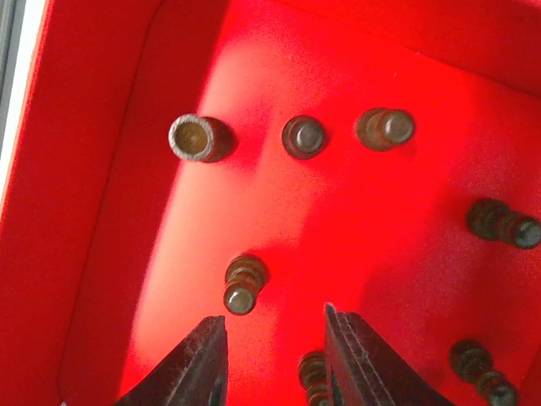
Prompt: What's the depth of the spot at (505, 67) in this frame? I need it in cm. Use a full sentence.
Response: From the lens, the spot at (505, 67) is about 11.3 cm away.

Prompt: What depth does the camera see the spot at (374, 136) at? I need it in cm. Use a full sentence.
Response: The camera is separated from the spot at (374, 136) by 11.7 cm.

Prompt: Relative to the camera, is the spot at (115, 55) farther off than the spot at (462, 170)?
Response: nope

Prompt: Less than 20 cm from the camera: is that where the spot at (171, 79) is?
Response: yep

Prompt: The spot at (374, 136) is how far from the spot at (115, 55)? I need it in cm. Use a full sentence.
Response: The 3D distance between the spot at (115, 55) and the spot at (374, 136) comes to 8.5 cm.

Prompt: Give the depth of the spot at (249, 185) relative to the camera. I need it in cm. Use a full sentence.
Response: The spot at (249, 185) lies at roughly 13.7 cm from the camera.

